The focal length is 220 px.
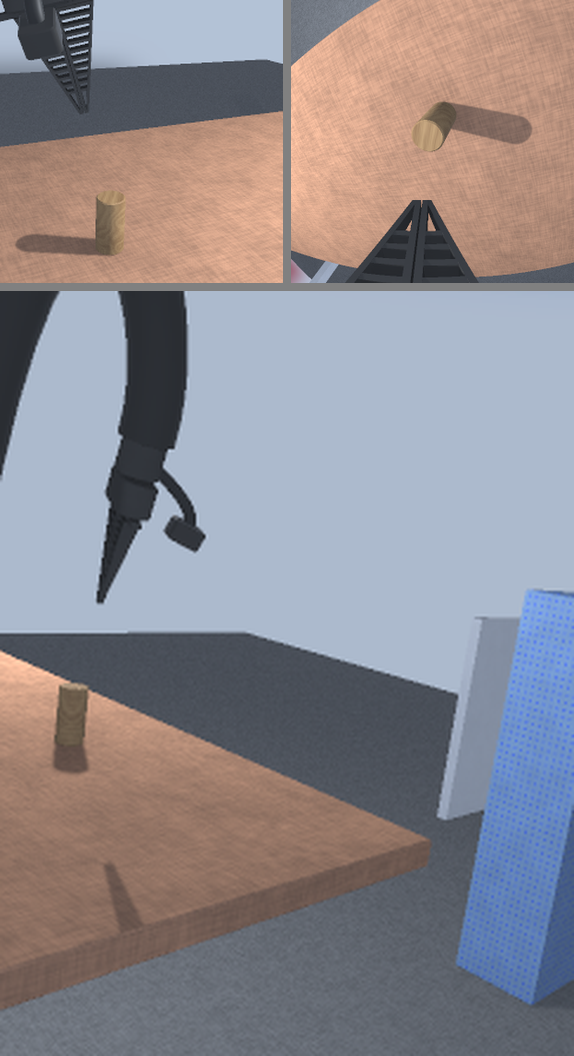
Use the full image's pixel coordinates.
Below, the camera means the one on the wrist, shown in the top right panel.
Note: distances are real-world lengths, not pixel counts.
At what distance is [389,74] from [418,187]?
0.177 m

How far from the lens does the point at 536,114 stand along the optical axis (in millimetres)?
238

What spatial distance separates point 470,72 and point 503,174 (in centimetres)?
14.6

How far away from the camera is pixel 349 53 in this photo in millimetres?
271

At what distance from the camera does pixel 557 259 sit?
33.7 centimetres

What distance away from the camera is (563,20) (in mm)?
181

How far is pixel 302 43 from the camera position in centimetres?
116.4

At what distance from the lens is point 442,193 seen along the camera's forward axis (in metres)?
0.330

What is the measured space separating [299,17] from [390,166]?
140.9 centimetres

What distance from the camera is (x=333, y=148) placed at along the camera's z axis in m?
0.357

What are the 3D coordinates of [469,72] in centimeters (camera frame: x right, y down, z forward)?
(4.3, -8.0, 24.0)

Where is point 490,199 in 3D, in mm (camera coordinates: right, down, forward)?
(87, 89, 310)

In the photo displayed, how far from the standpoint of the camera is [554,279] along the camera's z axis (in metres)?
1.505

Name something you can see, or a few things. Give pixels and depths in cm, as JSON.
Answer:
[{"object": "cylinder", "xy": [434, 126], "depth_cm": 20.5}]
